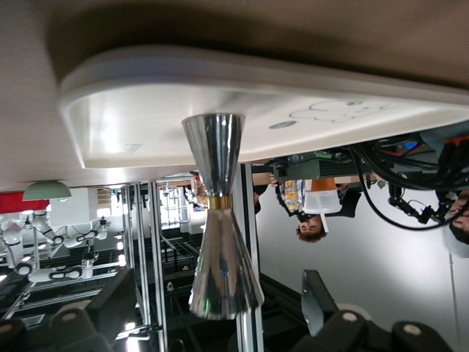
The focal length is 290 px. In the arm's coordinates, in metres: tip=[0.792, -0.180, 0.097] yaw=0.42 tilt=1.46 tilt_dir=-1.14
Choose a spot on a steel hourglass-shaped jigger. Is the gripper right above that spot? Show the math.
Steel hourglass-shaped jigger: at (219, 213)
Going straight down, the gripper lands at: (218, 277)
Gap right in the image: about 0.004 m
Gap up in the image: about -0.009 m (measured parallel to the ground, though from here the point appears above the landing spot)
Image right, in the arm's axes = (cos(yaw), sin(yaw)) = (cos(0.42), sin(0.42)) = (0.913, 0.408)
Image up, in the arm's axes = (-sin(yaw), cos(yaw)) = (-0.408, 0.913)
Move = gap right * image right + gap up * image up = 0.004 * (0.913, 0.408) + (-0.009) * (-0.408, 0.913) = (0.007, -0.007) m
Goal = tip + move = (0.792, -0.180) + (0.007, -0.007) = (0.799, -0.187) m
Distance to move = sqrt(0.007^2 + (-0.007)^2) = 0.010 m
Lined up (within 0.02 m)? 0.010 < 0.02, so yes
